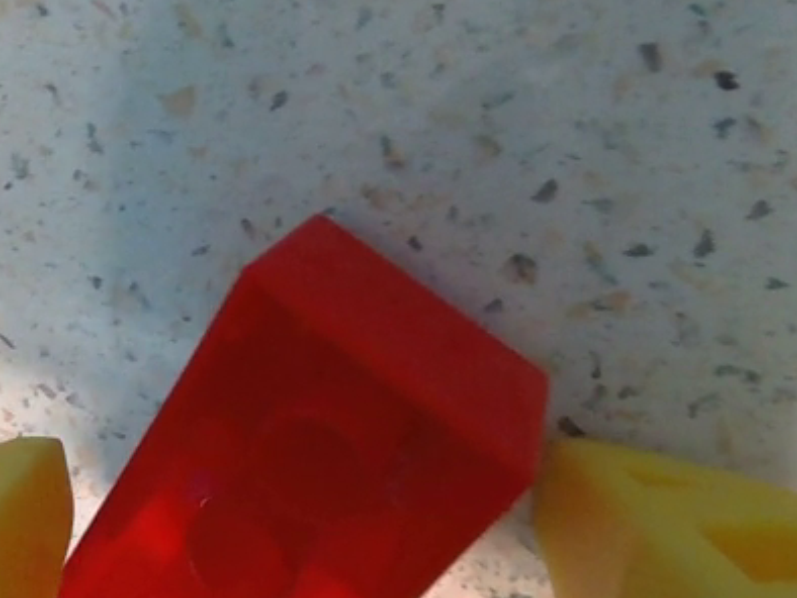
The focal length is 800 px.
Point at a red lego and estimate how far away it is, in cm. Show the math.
Pixel: (342, 433)
Opposite edges: (156, 419), (428, 583)
Apparent span = √((428 − 156)² + (583 − 419)²) = 318 px
True span ≈ 3.1 cm
Depth = focal length × true span ÷ apparent span = 800 × 3.1 ÷ 318 = 7.8 cm
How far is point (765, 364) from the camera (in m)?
0.080
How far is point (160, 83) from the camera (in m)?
0.099
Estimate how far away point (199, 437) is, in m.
0.079
